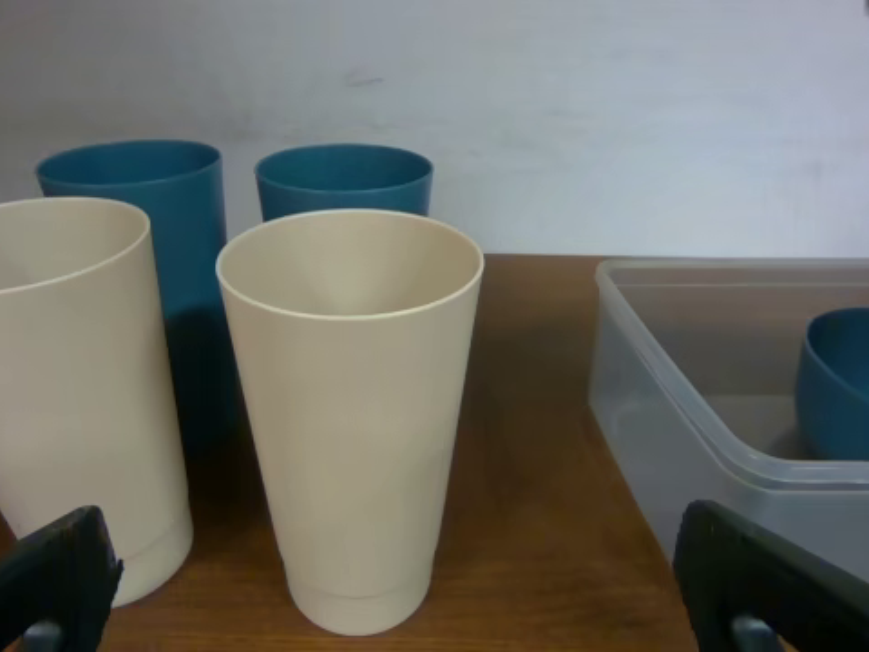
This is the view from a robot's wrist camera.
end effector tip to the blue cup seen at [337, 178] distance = 267 mm
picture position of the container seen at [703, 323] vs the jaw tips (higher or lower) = higher
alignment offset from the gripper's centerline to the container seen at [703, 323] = 199 mm to the right and 96 mm down
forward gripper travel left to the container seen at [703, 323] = 279 mm
